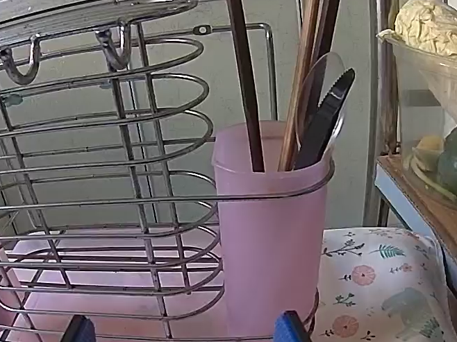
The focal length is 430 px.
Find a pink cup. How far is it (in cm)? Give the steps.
Pixel: (269, 236)
Endpoints: (220, 235), (322, 247)
Size in the image = √((322 − 220)² + (247 − 235)²) = 103 px
Actual size ≈ 5.2 cm
Depth = focal length × actual size / size in the image = 430 × 5.2 / 103 = 21.7 cm
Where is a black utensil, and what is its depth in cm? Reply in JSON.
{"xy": [316, 137], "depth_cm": 18.6}
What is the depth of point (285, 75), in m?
0.904
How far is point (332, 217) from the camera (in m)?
1.099
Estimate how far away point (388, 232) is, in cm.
37.4
